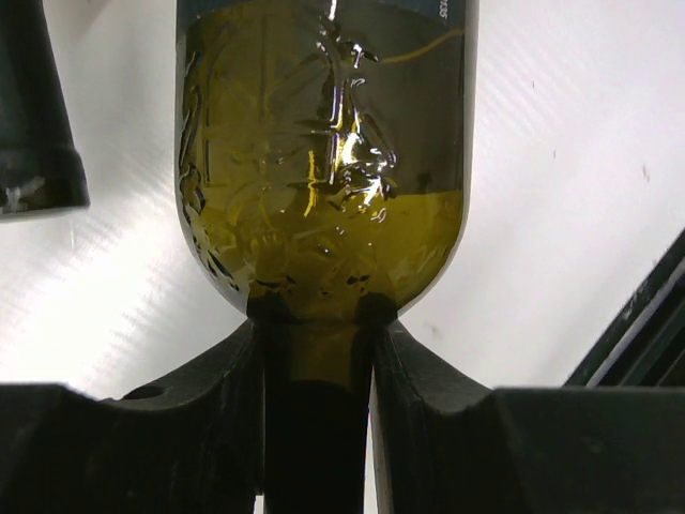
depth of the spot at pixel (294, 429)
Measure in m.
0.106m.
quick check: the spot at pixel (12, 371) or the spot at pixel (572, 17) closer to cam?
The spot at pixel (12, 371).
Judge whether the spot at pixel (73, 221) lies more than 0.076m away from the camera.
Yes.
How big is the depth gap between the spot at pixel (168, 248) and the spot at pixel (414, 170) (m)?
0.079m.
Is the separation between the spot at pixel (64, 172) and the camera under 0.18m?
Yes.
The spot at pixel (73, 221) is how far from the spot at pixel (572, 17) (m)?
0.237m.
